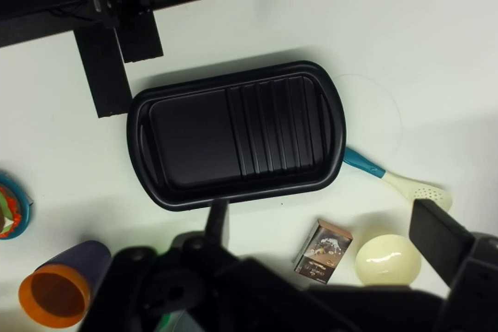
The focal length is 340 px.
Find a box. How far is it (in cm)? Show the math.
Location: (323, 251)
Edges: (307, 277), (337, 225)
Span in pixels = sqrt((337 - 307)^2 + (277 - 225)^2) = 60 px
Actual span ≈ 7.9 cm
Distance = focal length * actual span / span in pixels = 340 * 7.9 / 60 = 44.8 cm
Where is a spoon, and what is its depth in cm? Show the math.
Location: (411, 186)
Edges: (343, 159), (451, 206)
Span in pixels = sqrt((451 - 343)^2 + (206 - 159)^2) = 118 px
Actual span ≈ 14.7 cm
Distance = focal length * actual span / span in pixels = 340 * 14.7 / 118 = 42.4 cm
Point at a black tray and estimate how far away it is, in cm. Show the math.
Location: (192, 143)
Edges: (130, 158), (344, 119)
Span in pixels = sqrt((344 - 130)^2 + (158 - 119)^2) = 218 px
Actual span ≈ 26.0 cm
Distance = focal length * actual span / span in pixels = 340 * 26.0 / 218 = 40.6 cm
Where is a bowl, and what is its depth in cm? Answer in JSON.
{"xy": [388, 267], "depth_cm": 44.7}
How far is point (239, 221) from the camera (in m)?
0.458
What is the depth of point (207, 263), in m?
0.104
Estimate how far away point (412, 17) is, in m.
0.380
